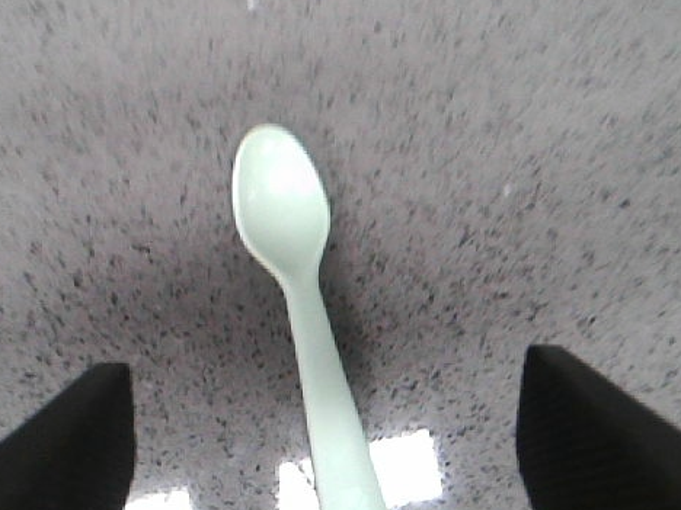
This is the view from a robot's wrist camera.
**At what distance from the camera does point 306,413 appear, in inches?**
9.9 inches

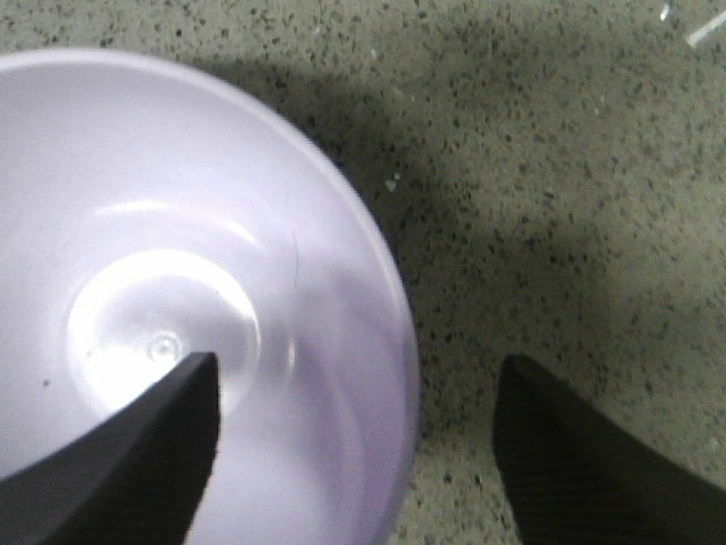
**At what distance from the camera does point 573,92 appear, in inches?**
7.0 inches

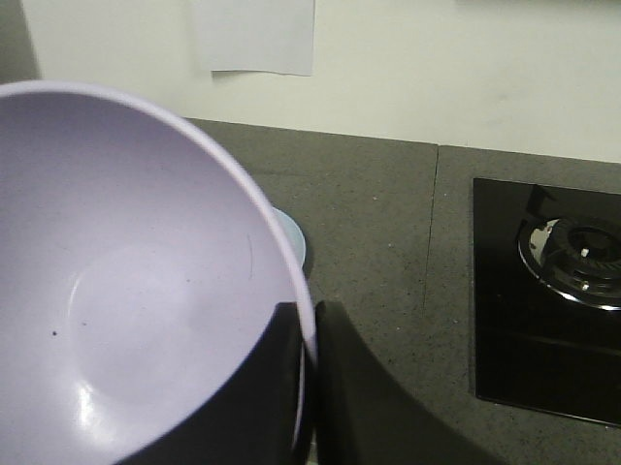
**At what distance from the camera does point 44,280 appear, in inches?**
6.9 inches

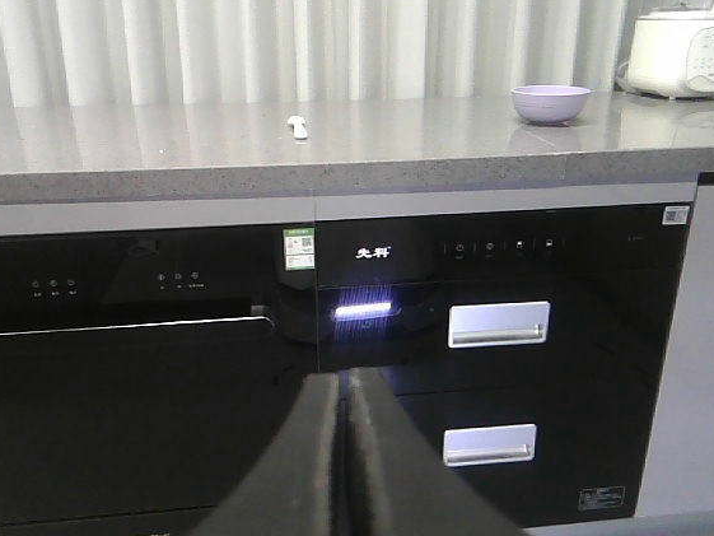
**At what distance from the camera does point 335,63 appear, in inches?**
58.8 inches

